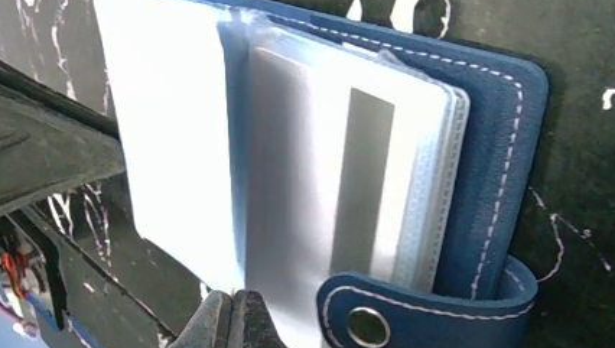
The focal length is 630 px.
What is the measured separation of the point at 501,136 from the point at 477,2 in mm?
26

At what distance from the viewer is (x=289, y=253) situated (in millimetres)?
171

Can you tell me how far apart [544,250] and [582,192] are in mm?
16

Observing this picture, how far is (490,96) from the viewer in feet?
0.405

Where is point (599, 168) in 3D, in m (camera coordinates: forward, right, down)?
(0.117, 0.053, -0.001)

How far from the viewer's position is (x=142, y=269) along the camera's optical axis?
0.277 meters

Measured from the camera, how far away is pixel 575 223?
12.3 centimetres

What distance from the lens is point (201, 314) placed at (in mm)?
121

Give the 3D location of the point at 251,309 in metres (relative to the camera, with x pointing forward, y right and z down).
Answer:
(0.126, -0.012, 0.028)

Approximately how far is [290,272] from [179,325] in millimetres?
115

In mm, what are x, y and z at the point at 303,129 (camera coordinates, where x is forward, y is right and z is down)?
(152, -1, -10)

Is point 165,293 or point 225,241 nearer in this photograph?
point 225,241

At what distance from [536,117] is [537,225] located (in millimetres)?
23

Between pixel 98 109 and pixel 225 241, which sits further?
pixel 98 109

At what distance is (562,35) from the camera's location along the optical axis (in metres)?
0.116

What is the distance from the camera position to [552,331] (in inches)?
5.25

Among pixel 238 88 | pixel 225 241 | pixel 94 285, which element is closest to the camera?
pixel 238 88

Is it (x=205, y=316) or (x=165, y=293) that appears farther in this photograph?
(x=165, y=293)

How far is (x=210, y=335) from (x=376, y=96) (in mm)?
59

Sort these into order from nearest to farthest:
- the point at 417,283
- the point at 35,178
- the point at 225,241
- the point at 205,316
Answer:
the point at 205,316 → the point at 417,283 → the point at 225,241 → the point at 35,178

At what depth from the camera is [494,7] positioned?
0.404 feet

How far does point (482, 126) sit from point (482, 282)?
0.111 ft

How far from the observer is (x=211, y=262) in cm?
21.1
